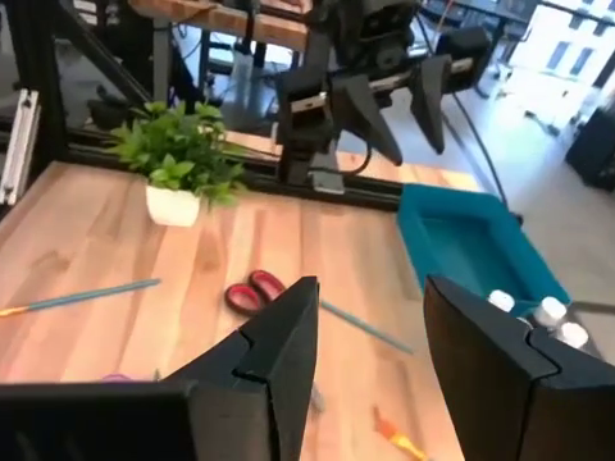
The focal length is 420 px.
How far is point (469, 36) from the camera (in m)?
0.35
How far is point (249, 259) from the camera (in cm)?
56.3
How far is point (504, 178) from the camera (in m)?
3.10
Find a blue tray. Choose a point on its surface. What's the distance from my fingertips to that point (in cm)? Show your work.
Where the fingertips would meet: at (380, 300), depth ≈ 10.9 cm
Blue tray: at (468, 245), depth ≈ 71.3 cm
Forward = object depth - fingertip depth = 71.3 - 10.9 = 60.4 cm
Right of the fingertips ≈ 20.8 cm
Down from the fingertips ≈ 0.8 cm
Total distance = sqrt(forward^2 + right^2 + down^2) = sqrt(60.4^2 + 20.8^2 + 0.8^2) = 63.9 cm
